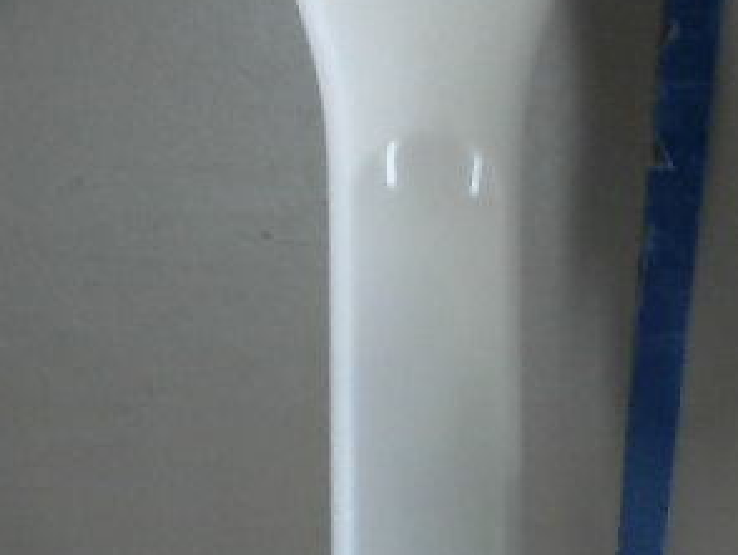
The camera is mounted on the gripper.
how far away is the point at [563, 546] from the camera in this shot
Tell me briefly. Along the camera's viewing axis, the point at [563, 546] is 24.8 centimeters out.
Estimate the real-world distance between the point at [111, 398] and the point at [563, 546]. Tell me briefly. The distance from the point at [111, 398] to the point at [563, 546] is 10.4 centimeters.
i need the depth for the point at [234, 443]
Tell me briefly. In this image, the depth of the point at [234, 443] is roughly 25.6 centimeters.
